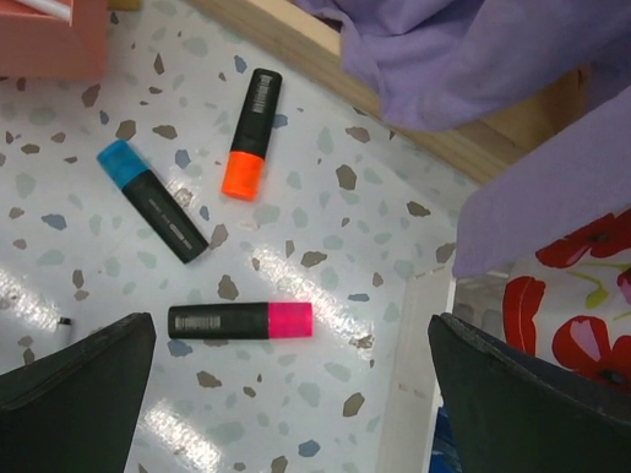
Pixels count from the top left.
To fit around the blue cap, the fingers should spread 1 inch.
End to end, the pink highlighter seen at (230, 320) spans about 4 inches.
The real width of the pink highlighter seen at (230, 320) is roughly 1 inch.
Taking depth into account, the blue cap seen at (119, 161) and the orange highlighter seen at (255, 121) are 4 inches apart.
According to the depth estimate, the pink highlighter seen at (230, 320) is 14 inches from the camera.
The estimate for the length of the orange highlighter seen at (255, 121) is 4 inches.
